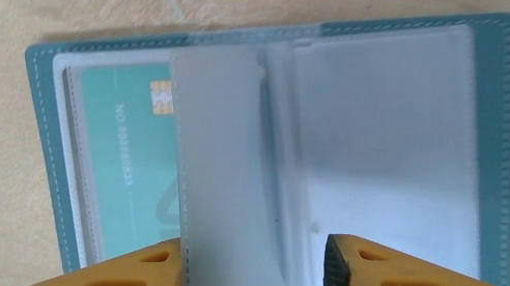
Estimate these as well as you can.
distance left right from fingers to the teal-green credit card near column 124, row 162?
1.8 in left.
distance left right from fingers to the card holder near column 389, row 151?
1.5 in right.
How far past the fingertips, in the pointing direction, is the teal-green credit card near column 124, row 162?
~1.7 in.
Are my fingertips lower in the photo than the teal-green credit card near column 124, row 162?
Yes.
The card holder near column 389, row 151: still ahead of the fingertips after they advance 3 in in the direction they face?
No.
